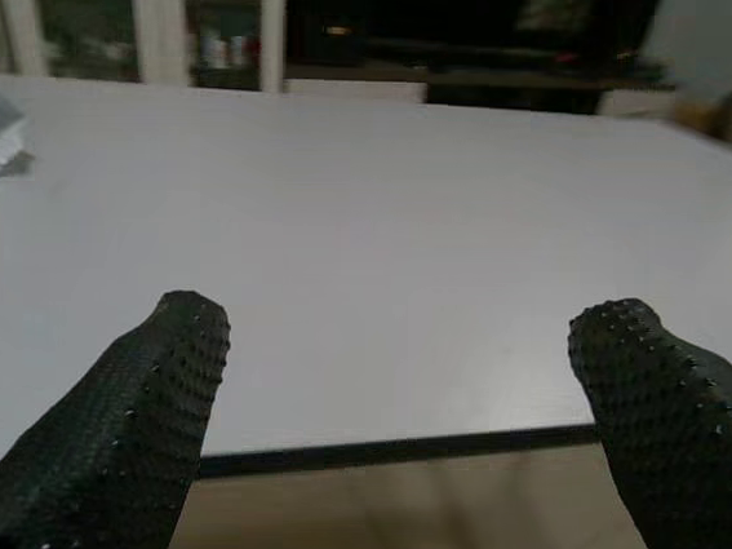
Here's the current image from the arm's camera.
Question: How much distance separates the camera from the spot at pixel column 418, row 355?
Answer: Around 26.7 centimetres.

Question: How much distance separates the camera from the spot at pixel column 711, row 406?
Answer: Around 6.7 centimetres.

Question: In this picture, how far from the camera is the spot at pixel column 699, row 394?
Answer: Around 7.0 centimetres.

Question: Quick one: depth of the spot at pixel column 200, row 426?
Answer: Around 8.7 centimetres.

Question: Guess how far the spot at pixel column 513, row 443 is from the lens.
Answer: Around 23.2 centimetres.

